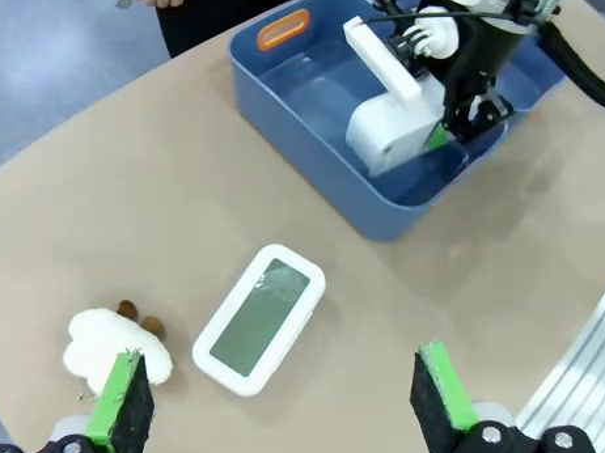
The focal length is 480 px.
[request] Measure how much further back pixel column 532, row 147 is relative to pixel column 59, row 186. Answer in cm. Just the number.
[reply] 10
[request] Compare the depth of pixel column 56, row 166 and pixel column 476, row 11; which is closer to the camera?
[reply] pixel column 476, row 11
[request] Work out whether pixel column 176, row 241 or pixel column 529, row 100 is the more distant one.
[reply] pixel column 529, row 100
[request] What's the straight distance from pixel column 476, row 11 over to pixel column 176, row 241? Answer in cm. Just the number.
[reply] 36
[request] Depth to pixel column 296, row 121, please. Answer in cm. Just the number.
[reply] 45
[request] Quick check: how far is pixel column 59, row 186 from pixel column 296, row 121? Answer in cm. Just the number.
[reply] 28
